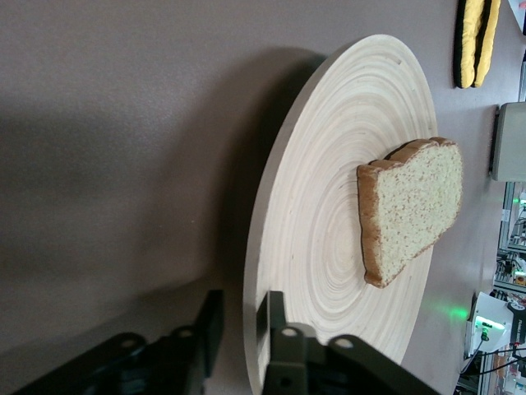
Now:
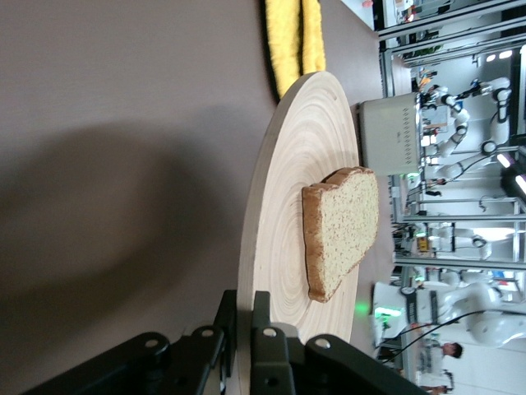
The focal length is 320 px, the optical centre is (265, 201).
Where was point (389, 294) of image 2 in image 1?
[494, 306]
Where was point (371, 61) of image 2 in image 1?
[515, 66]
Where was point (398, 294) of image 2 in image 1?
[504, 308]
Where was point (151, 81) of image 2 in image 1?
[406, 31]
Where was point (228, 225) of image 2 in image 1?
hidden
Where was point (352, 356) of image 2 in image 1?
on the gripper
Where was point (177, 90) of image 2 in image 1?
[414, 43]
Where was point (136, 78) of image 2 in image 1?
[401, 26]
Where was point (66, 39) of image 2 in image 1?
out of view
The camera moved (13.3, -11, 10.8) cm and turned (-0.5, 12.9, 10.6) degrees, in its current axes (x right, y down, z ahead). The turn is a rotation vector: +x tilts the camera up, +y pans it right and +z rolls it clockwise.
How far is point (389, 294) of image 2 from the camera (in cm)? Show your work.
Match in image 1: (494, 306)
Lens distortion: small
Corrected for the turn = (494, 306) rotated by (0.5, -12.9, -10.6) degrees = (411, 258)
Shift in y = 258 - 294 = -36 px
Pixels from centre = 258 - 201 = 57 px
Depth = (focal length × move down - pixels from centre × move ahead) / shift = (320 × (-11) - 57 × 10.8) / (-36) = (-3520 - 615.6) / (-36) = -4135.6 / (-36) = 114.9 cm
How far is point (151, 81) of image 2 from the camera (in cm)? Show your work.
Match in image 1: (406, 31)
Lens distortion: small
Corrected for the turn = (406, 31) rotated by (0.5, -12.9, -10.6) degrees = (296, 22)
Shift in x = 296 - 151 = 145 px
Pixels from centre = 296 - 265 = 31 px
Depth = (focal length × move right - pixels from centre × move ahead) / shift = (320 × 13.3 - 31 × 10.8) / 145 = (4256 - 334.8) / 145 = 3921.2 / 145 = 27.0 cm
